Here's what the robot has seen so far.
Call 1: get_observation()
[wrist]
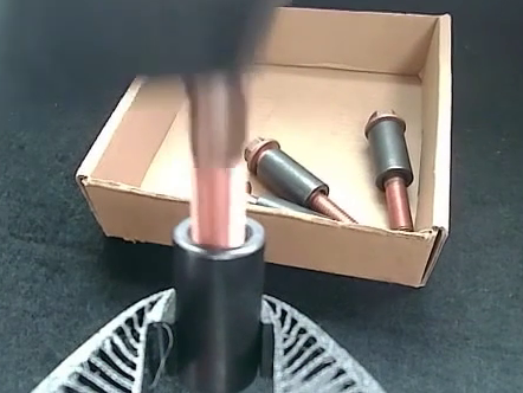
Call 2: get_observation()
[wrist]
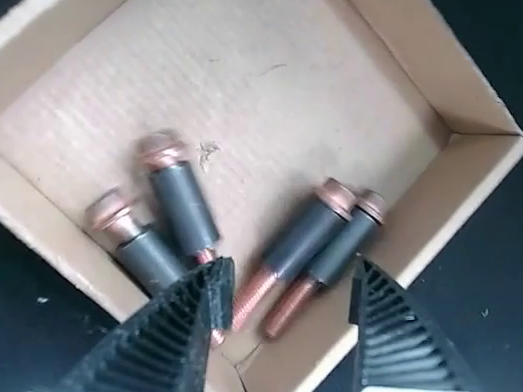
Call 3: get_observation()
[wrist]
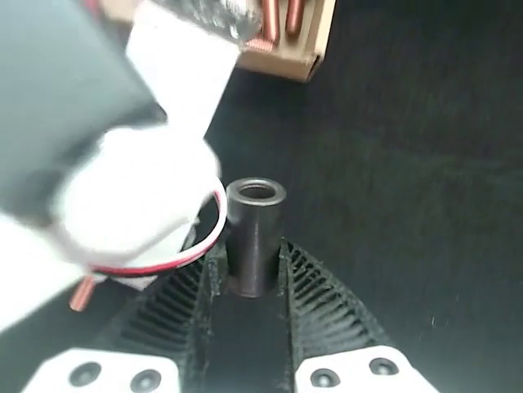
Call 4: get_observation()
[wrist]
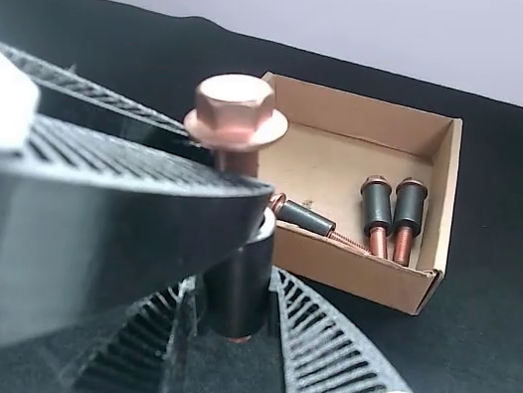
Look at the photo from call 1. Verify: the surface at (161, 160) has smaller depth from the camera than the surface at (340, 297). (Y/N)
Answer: N
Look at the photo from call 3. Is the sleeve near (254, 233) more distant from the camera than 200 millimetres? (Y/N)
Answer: N
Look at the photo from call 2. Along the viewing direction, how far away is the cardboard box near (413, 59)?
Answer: Maybe 196 millimetres.
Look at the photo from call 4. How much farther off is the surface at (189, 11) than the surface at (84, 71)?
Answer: By about 75 millimetres.
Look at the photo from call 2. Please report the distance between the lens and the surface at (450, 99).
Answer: About 199 millimetres from the camera.
